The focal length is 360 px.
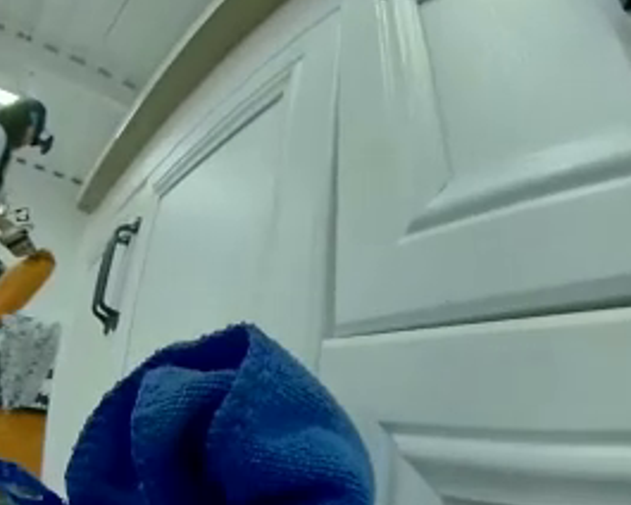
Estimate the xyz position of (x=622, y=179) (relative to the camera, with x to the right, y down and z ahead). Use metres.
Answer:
(0.085, -0.025, 0.084)

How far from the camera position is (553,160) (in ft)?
0.339

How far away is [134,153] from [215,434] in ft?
1.824

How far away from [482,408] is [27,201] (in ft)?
16.004

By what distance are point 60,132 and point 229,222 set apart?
4.108 metres

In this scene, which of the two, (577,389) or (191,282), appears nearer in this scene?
(577,389)

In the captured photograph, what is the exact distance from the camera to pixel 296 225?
17.9 cm

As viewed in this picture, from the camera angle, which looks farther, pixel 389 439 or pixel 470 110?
pixel 470 110

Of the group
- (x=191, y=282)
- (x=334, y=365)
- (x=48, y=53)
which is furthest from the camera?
(x=48, y=53)

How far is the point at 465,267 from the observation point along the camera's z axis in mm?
107

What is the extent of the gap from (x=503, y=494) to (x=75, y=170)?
4.776 metres

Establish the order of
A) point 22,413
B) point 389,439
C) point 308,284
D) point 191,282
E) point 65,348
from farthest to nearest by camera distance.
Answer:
point 22,413, point 65,348, point 191,282, point 308,284, point 389,439

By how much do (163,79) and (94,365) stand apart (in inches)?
13.81

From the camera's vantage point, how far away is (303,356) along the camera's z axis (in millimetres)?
141

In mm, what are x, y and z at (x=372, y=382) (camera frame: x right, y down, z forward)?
(19, 43, 112)

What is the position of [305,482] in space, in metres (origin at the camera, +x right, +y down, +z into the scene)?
(-0.003, 0.055, 0.075)

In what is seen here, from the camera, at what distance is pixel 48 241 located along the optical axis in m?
3.603

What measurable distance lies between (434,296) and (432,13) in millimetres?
153

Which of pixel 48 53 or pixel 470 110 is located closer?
pixel 470 110

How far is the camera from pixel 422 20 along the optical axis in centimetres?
17.5

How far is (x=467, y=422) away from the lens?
0.283 feet

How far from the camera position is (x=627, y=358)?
0.218 feet

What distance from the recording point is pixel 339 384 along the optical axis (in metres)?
0.122
